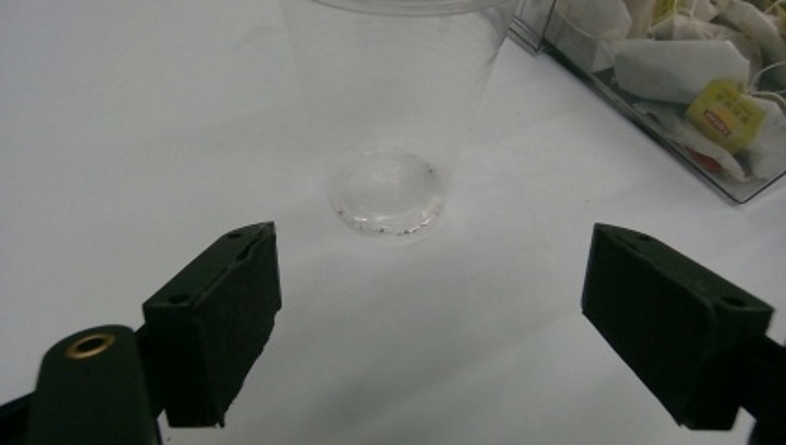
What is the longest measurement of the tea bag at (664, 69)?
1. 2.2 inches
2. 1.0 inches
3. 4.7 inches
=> 1. 2.2 inches
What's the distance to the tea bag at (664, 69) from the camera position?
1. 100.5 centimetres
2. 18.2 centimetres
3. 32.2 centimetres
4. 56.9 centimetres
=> 2. 18.2 centimetres
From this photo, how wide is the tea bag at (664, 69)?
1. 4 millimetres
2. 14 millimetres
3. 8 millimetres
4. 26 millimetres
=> 4. 26 millimetres
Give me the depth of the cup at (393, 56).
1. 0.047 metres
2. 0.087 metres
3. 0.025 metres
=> 2. 0.087 metres
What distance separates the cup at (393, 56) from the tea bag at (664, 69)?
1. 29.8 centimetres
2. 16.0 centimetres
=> 2. 16.0 centimetres
